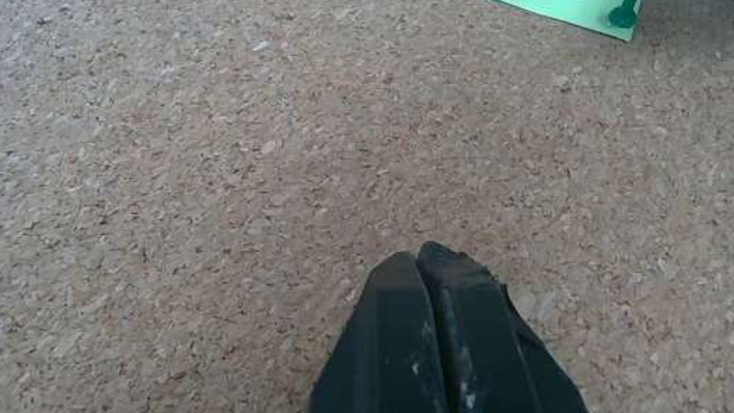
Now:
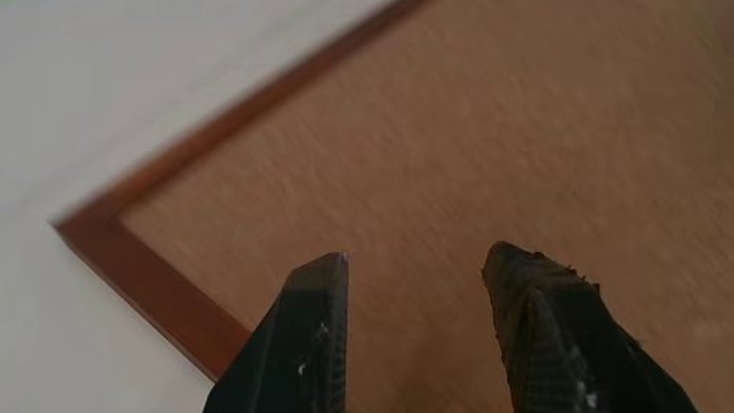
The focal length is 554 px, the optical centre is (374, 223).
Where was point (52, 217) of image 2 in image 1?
out of view
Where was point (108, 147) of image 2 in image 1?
out of view
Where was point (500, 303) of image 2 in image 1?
on the gripper
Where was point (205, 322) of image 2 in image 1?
out of view
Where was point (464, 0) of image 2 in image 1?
out of view
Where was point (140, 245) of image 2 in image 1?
out of view
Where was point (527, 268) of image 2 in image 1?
on the gripper
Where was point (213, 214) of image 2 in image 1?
out of view
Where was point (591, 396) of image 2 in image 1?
on the gripper
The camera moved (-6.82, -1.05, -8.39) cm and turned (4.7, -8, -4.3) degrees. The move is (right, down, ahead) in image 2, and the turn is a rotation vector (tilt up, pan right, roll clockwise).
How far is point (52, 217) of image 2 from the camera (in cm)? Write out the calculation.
Same point in image 1: out of view, so can't triangulate
Estimated depth ≈ 23.3 cm
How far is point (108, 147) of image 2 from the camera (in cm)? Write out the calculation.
Same point in image 1: out of view, so can't triangulate
Estimated depth ≈ 26.2 cm
